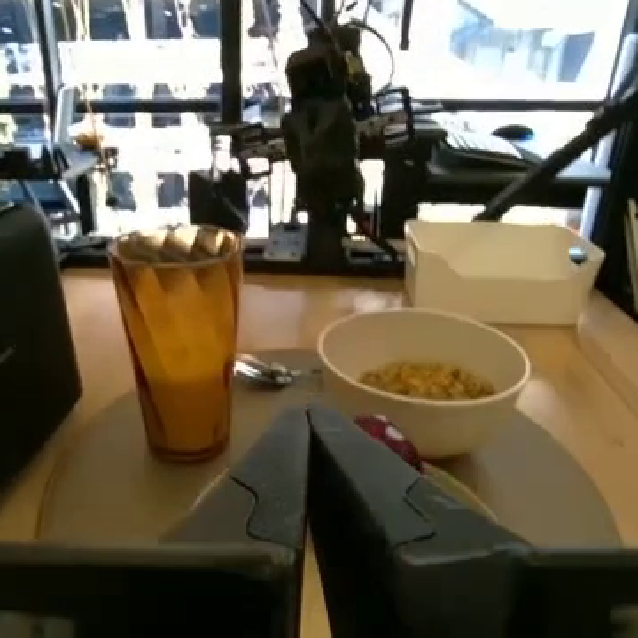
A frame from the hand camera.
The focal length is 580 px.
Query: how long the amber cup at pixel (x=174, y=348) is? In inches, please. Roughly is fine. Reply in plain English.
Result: Measured along its longest side, the amber cup at pixel (x=174, y=348) is about 7 inches.
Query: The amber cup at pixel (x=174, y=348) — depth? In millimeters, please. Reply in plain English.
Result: The distance between the lens and the amber cup at pixel (x=174, y=348) is 376 millimeters.
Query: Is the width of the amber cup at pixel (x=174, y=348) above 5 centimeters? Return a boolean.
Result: true
